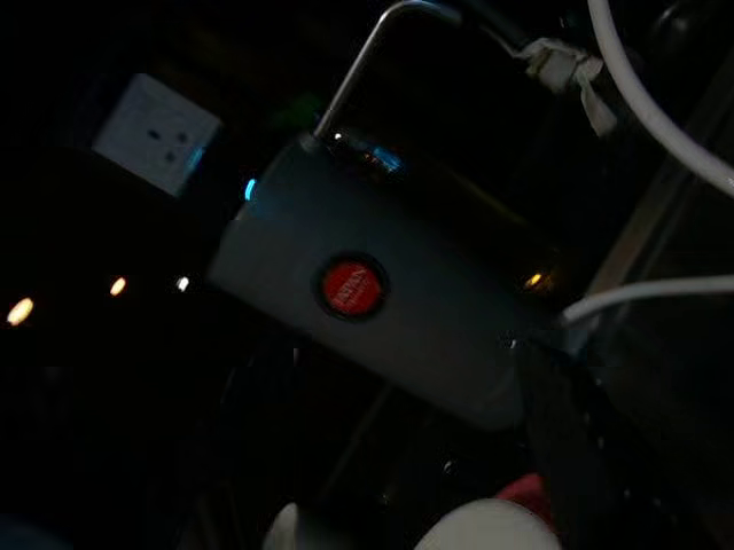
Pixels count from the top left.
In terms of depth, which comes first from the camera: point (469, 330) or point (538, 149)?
Point (469, 330).
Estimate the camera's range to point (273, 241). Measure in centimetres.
28.1 cm.
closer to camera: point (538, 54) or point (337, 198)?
Point (337, 198).
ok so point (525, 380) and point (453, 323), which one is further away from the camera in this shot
Point (453, 323).
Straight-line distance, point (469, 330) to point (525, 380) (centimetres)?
21.6 cm.
